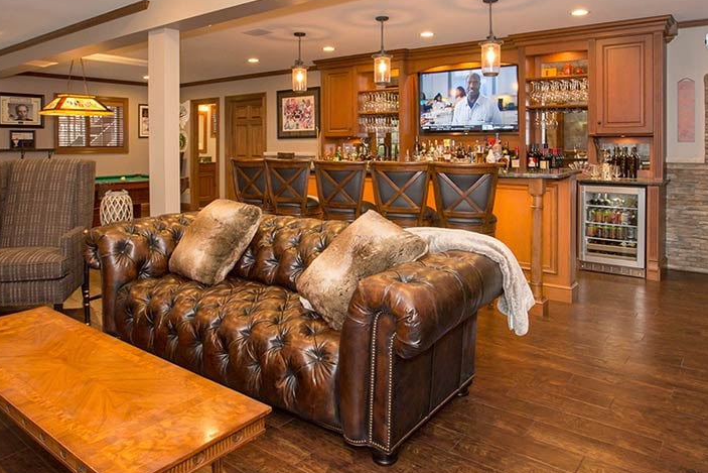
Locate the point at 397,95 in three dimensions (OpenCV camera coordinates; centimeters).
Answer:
(60, -195, 784)

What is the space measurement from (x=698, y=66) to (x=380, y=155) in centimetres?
387

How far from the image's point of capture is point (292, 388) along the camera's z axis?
7.91 ft

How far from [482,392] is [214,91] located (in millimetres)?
9034

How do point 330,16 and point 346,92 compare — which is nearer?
point 330,16

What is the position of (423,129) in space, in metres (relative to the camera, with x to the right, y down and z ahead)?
(0.94, -1.46, 7.76)

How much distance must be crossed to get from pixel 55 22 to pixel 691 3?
6.11m

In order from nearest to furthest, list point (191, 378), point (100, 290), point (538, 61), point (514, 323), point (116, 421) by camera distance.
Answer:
point (116, 421) → point (191, 378) → point (514, 323) → point (100, 290) → point (538, 61)

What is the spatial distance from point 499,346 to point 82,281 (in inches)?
117

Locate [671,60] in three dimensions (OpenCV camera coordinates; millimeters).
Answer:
(3321, -1848, 5975)

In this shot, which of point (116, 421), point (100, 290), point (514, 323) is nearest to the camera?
point (116, 421)

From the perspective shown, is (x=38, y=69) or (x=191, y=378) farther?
(x=38, y=69)

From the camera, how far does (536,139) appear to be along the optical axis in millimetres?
6835

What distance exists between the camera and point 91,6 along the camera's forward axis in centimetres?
506

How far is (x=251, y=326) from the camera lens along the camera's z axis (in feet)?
8.39

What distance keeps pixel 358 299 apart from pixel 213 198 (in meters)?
9.38

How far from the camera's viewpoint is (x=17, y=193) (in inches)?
180

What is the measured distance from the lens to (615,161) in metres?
6.07

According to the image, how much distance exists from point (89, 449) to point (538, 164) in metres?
5.78

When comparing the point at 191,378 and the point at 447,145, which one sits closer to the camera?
the point at 191,378

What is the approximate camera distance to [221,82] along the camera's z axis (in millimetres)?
10413

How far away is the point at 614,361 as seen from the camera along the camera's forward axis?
133 inches

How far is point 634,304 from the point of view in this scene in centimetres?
471
